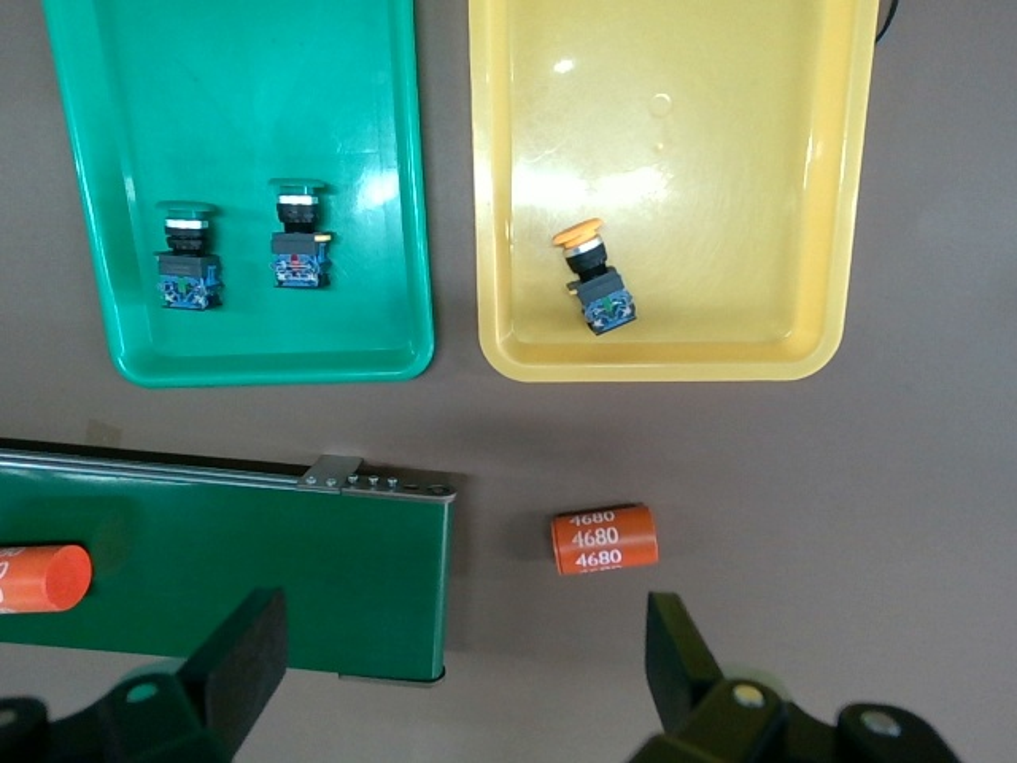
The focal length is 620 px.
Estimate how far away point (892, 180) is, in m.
0.441
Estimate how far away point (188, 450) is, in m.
0.512
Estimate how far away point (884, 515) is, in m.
0.500
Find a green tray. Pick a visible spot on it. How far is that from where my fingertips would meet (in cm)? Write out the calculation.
Where the fingertips would meet: pixel (472, 608), depth ≈ 16.4 cm
Green tray: pixel (199, 99), depth ≈ 44.8 cm
Forward = object depth - fingertip depth = 44.8 - 16.4 = 28.4 cm
Right of the fingertips ≈ -22.0 cm
Down from the fingertips ≈ -26.9 cm
Straight-line distance = √(forward² + right² + down²) = √(28.4² + (-22.0)² + (-26.9)²) = 44.9 cm
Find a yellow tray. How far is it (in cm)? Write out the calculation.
Position in the image: (693, 123)
Edges: (475, 190), (857, 190)
Apparent span = 857 - 475 = 382 px
Actual span ≈ 26.4 cm
Distance from the camera = focal length × actual span / apparent span = 620 × 26.4 / 382 = 42.8 cm
